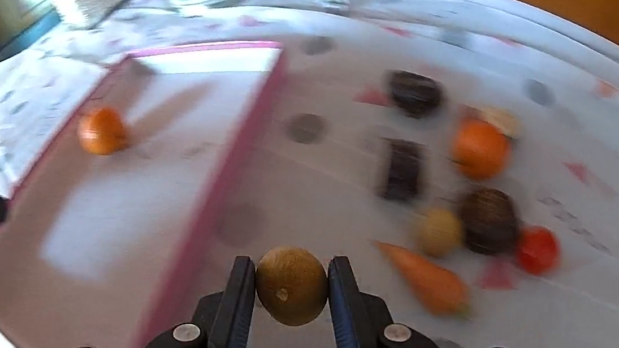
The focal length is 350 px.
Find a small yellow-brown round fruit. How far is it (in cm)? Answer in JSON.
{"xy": [293, 288], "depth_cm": 11.1}
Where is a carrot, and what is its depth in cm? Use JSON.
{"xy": [440, 291], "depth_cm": 15.5}
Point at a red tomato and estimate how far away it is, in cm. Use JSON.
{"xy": [538, 244], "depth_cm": 15.6}
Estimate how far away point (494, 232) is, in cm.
16.8
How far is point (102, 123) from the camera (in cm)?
25.0
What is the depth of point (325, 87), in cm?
28.9
